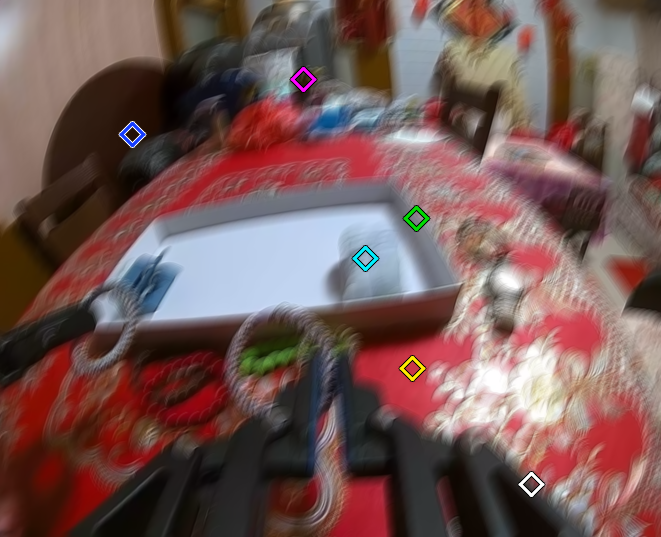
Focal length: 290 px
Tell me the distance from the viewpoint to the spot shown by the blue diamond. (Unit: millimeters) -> 997 millimetres
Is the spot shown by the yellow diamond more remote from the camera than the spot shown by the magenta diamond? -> nope
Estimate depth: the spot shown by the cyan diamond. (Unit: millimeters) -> 221 millimetres
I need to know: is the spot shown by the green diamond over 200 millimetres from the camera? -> yep
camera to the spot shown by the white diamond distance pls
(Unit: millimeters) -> 42 millimetres
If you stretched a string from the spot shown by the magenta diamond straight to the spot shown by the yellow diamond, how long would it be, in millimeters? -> 1023 millimetres
